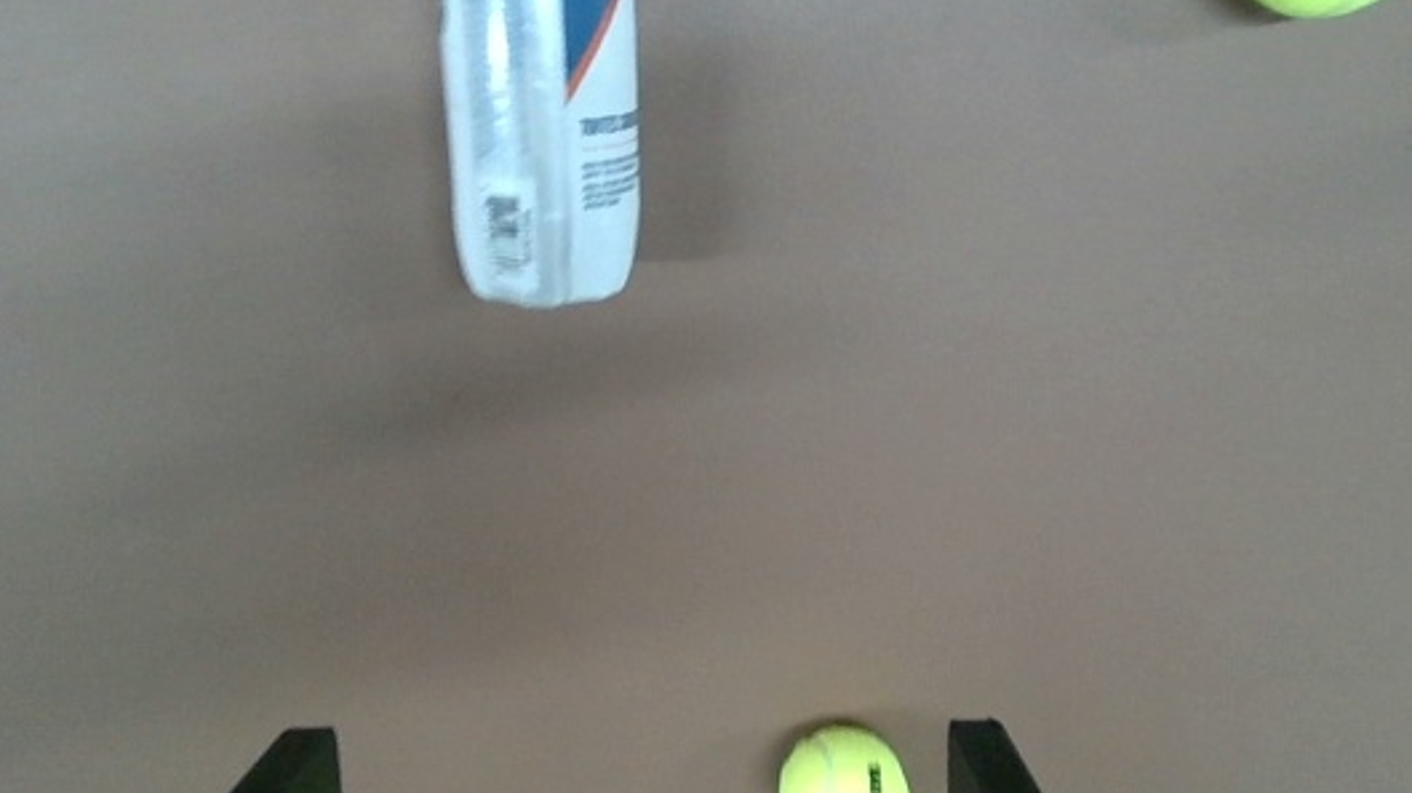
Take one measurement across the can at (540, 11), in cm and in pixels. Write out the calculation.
Actual size ≈ 6.5 cm
Edge pixels: (441, 14), (636, 10)
Size in the image = sqrt((636 - 441)^2 + (14 - 10)^2) = 195 px
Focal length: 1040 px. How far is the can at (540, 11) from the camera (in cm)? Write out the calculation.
Depth = focal length * actual size / size in the image = 1040 * 6.5 / 195 = 34.7 cm
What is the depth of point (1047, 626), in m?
0.540
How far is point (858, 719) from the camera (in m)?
0.561
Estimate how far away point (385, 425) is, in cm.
49.6
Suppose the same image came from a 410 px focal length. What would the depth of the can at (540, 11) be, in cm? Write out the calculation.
Depth = focal length * actual size / size in the image = 410 * 6.5 / 195 = 13.7 cm
